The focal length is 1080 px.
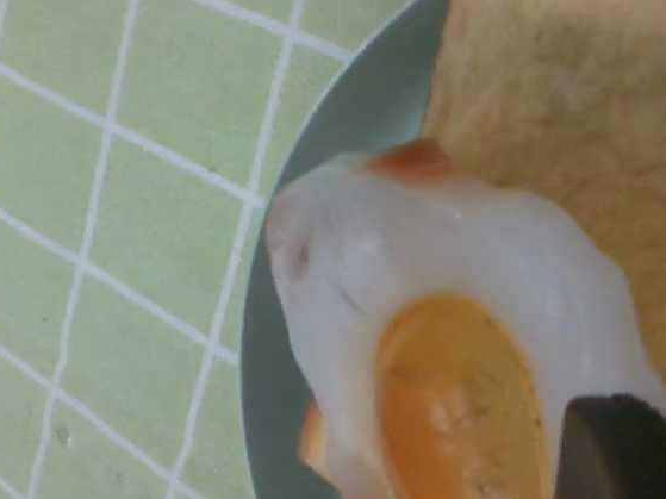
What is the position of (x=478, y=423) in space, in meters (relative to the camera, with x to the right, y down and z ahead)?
(0.020, 0.024, 0.155)

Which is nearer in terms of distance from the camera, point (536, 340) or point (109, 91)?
point (536, 340)

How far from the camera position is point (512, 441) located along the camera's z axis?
15.2 centimetres

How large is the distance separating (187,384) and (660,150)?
0.147 metres

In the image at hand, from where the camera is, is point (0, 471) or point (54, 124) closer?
point (54, 124)

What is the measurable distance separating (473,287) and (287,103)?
0.098 metres

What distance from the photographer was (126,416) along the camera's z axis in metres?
0.281

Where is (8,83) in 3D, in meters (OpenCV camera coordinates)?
(-0.089, -0.045, 0.289)

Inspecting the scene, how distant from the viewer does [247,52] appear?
24.2 centimetres

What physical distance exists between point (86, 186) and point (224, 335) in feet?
0.187

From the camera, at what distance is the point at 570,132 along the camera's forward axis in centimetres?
16.1

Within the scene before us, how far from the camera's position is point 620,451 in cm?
10.0

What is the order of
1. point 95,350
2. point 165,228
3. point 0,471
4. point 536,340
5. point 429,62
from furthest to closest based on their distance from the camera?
point 0,471 → point 95,350 → point 165,228 → point 429,62 → point 536,340

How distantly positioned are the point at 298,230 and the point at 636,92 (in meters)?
0.055

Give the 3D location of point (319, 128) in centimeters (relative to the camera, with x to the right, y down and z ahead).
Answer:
(-0.3, -2.4, 21.1)

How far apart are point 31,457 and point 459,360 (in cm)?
18.8

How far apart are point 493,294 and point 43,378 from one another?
183 mm

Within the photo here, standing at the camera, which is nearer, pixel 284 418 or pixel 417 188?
pixel 417 188

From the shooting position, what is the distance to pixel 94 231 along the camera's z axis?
0.913 ft

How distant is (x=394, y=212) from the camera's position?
160mm

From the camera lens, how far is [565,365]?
145mm

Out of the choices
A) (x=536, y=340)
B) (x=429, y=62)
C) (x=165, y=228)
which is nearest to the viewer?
(x=536, y=340)

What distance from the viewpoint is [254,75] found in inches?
9.50
